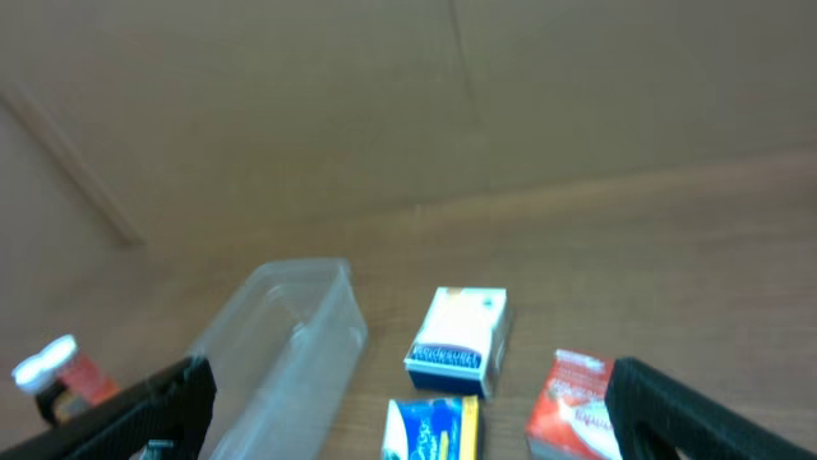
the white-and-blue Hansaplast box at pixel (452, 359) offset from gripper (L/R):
right by 1.7 inches
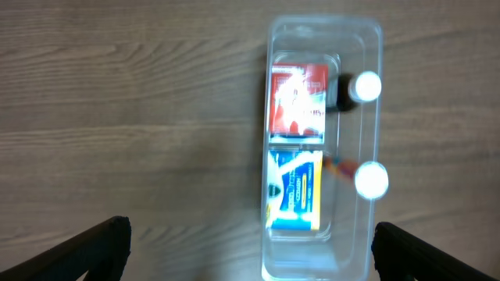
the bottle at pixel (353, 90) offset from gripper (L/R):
right by 4.5 inches
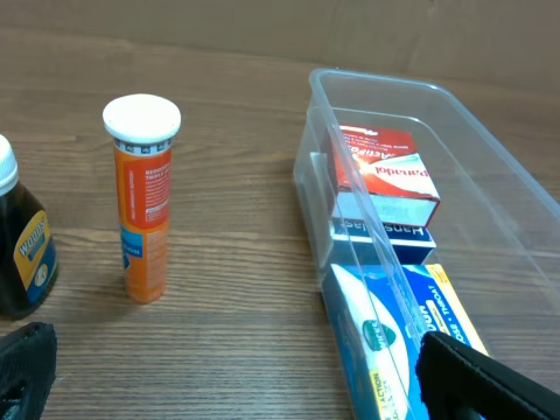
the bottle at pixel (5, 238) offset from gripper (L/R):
left by 4.6 inches
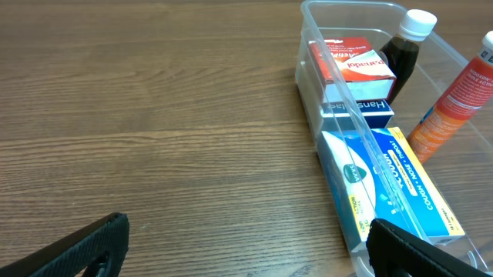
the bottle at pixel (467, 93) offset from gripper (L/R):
right by 6.8 inches
